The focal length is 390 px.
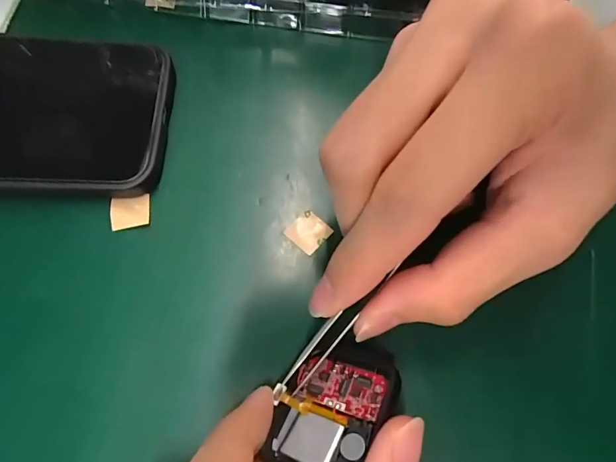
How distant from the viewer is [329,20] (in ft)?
0.66

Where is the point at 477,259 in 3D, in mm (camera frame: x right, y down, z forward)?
(51, 9, 118)

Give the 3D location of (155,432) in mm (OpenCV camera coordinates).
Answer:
(-89, 117, 228)

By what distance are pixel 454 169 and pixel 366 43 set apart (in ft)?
0.45

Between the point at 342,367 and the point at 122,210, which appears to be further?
the point at 122,210

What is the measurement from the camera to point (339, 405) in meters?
0.12

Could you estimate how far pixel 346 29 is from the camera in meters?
0.20

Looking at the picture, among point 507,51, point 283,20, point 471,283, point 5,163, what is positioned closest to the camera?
point 507,51

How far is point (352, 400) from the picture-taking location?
0.407 feet

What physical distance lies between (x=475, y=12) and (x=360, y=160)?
4.8 centimetres

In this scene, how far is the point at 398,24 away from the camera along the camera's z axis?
19.9cm

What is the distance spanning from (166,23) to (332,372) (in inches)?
7.60

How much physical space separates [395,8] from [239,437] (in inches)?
7.90

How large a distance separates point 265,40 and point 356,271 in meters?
0.15

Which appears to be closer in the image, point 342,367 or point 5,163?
point 342,367

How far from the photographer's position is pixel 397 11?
198 mm

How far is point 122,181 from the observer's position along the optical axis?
0.517 feet

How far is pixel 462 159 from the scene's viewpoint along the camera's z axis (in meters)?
0.10

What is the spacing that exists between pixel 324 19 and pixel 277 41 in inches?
1.12

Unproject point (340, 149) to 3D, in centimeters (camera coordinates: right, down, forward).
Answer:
(0.9, -2.3, 11.0)

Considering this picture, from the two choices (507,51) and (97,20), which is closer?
(507,51)

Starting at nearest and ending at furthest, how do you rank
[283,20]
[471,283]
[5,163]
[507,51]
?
[507,51] < [471,283] < [5,163] < [283,20]

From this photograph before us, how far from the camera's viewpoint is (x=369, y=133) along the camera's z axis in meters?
0.11
